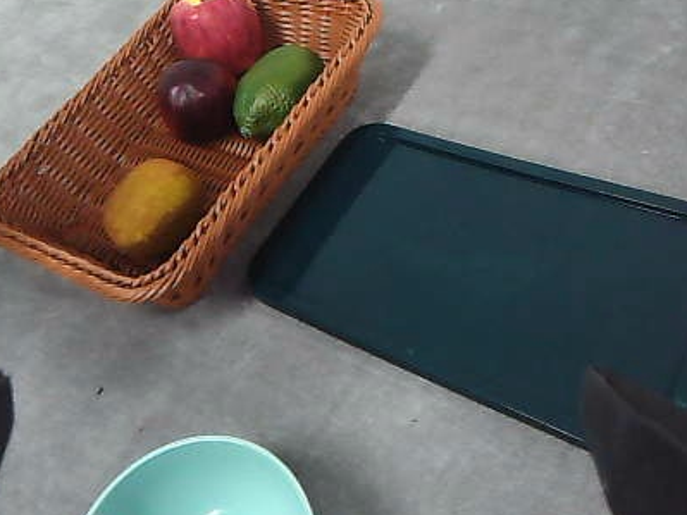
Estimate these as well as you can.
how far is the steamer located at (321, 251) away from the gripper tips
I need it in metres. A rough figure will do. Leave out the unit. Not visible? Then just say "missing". missing
Lateral shift needed to align the end effector with the fruit located at (152, 202)? I need it in metres. A rough figure will do. Leave out the unit. Count right as positive. Not visible? Then just say "missing". -0.09
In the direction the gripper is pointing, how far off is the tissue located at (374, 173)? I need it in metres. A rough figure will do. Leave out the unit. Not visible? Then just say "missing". missing
